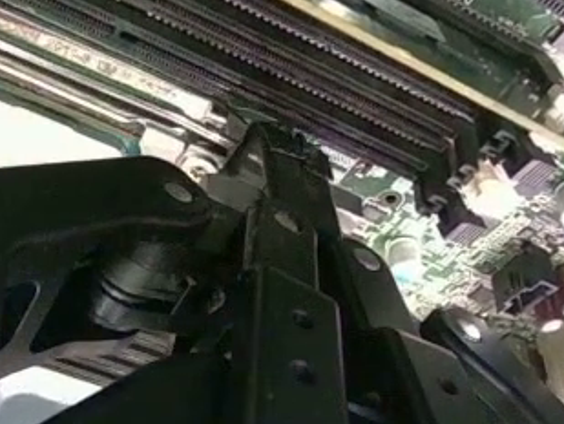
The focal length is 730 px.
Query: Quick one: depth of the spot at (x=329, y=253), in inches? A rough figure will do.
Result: 5
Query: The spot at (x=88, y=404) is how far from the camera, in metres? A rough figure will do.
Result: 0.07
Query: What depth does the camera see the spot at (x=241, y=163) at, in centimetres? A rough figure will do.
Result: 15
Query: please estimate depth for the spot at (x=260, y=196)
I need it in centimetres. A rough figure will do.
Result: 13
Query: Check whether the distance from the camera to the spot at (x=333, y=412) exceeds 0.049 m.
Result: Yes.
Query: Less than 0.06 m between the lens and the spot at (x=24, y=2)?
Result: No.
